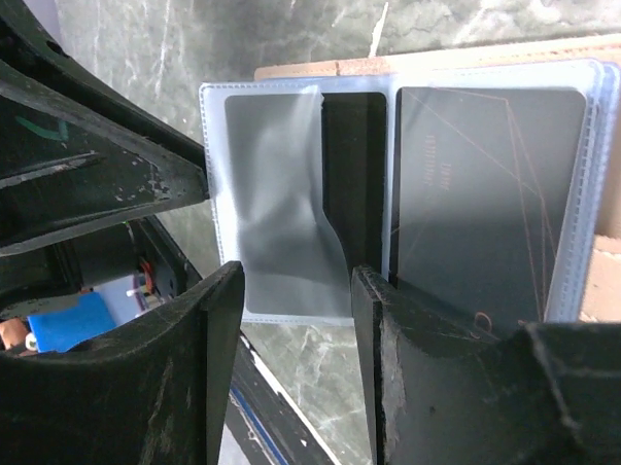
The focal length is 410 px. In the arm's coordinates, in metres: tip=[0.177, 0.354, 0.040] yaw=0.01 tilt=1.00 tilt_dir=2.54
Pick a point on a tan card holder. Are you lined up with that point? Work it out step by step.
Tan card holder: at (609, 300)
Spot straight below the gripper: (322, 261)
Gap right in the picture ≈ 0.085 m
Gap up in the picture ≈ 0.017 m (as if seen from straight overhead; perspective puts the point's pixel below the landing spot)
Picture right, in the arm's axes = (cos(yaw), sin(yaw)) = (cos(0.01), sin(0.01)) = (1.000, 0.010)
Picture up, in the arm's axes = (-sin(yaw), cos(yaw)) = (-0.010, 1.000)
Move = gap right · picture right + gap up · picture up = 0.085 · (1.000, 0.010) + 0.017 · (-0.010, 1.000) = (0.085, 0.018) m
Goal = tip + move = (0.177, 0.354) + (0.085, 0.018) = (0.262, 0.372) m
Length of the move = √(0.085² + 0.018²) = 0.087 m
Lined up (within 0.02 m)? 0.087 ≥ 0.02, so no
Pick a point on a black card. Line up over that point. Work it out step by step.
Black card: at (485, 156)
Spot straight below the gripper: (322, 261)
Gap right in the picture ≈ 0.053 m
Gap up in the picture ≈ 0.049 m
Picture right, in the arm's axes = (cos(yaw), sin(yaw)) = (cos(0.01), sin(0.01)) = (1.000, 0.010)
Picture up, in the arm's axes = (-sin(yaw), cos(yaw)) = (-0.010, 1.000)
Move = gap right · picture right + gap up · picture up = 0.053 · (1.000, 0.010) + 0.049 · (-0.010, 1.000) = (0.053, 0.050) m
Goal = tip + move = (0.177, 0.354) + (0.053, 0.050) = (0.230, 0.404) m
Length of the move = √(0.053² + 0.050²) = 0.073 m
Lined up already (within 0.02 m)? 0.073 ≥ 0.02, so no
